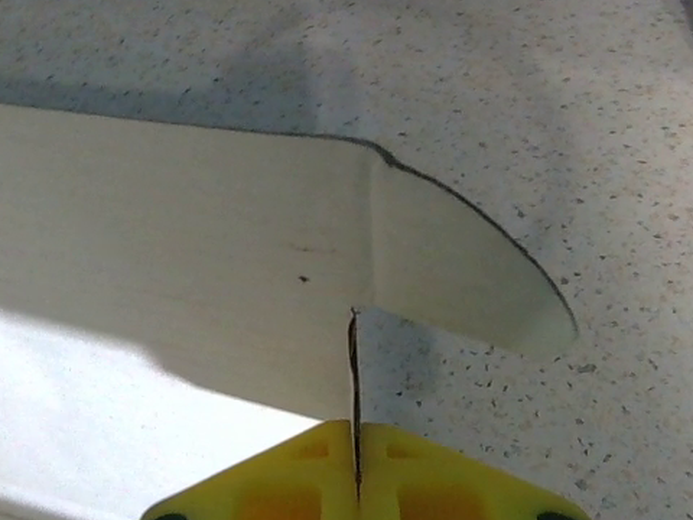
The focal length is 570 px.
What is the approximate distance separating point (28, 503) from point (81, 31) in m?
0.271

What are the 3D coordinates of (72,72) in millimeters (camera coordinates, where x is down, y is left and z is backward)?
(-109, 160, -326)

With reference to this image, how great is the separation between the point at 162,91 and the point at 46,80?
7.4 centimetres

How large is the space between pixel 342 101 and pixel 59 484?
21.3 cm

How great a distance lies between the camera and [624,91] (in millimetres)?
283

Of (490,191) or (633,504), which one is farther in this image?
(490,191)

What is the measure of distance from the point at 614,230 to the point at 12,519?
0.886 feet

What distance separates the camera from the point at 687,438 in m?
0.213

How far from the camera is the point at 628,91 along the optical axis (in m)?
0.283

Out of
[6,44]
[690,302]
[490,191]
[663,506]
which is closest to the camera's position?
[663,506]

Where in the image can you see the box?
[147,240]

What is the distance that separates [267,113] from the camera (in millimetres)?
299

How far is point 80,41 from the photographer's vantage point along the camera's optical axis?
33.7cm

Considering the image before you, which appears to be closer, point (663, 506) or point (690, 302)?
point (663, 506)

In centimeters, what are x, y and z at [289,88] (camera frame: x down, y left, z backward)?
(-9.3, 3.1, -30.5)

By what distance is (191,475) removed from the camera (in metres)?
0.150

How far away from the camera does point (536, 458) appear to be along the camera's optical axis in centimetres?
21.5

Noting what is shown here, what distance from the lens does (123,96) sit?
1.030 ft
